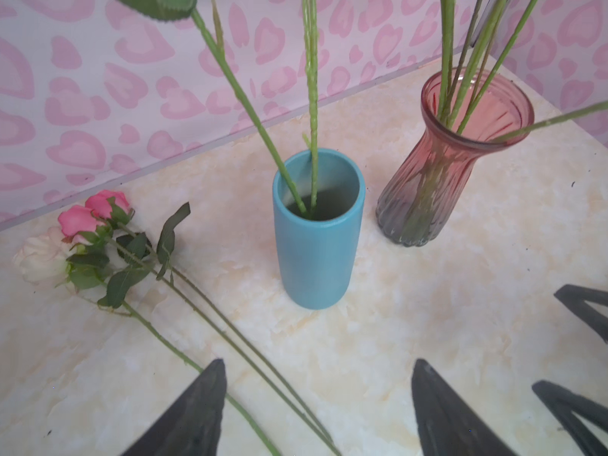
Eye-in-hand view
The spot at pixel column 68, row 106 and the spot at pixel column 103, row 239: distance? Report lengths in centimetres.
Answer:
About 18.8cm, straight-line.
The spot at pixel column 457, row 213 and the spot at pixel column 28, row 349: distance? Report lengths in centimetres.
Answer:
About 65.6cm apart.
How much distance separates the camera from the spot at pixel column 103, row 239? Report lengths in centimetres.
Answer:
I'd say 38.1cm.
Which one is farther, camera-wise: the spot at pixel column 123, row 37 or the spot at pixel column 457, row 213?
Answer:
That would be the spot at pixel column 457, row 213.
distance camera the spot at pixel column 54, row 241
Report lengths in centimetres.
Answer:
About 37.1cm.
